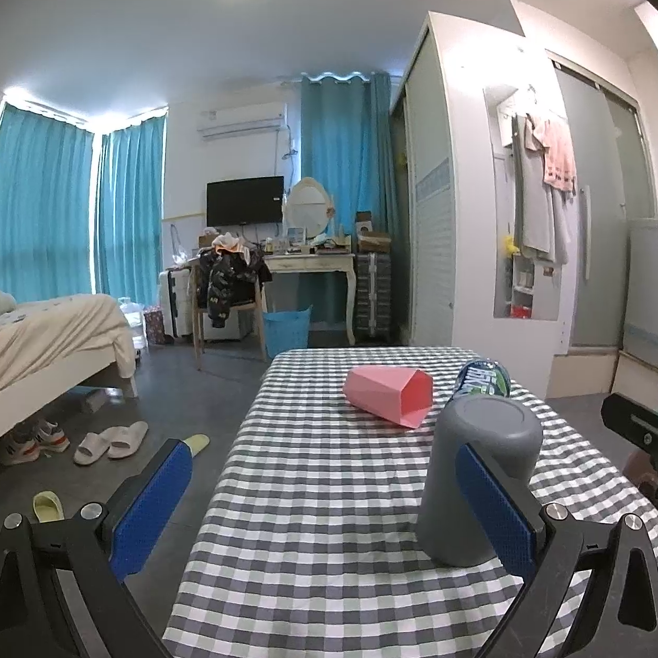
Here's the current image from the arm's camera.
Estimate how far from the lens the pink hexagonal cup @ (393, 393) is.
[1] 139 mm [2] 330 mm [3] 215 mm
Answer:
[2]
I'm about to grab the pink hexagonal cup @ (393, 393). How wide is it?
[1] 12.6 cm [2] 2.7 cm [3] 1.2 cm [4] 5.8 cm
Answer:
[4]
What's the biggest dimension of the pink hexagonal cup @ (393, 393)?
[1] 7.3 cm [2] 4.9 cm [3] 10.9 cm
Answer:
[3]
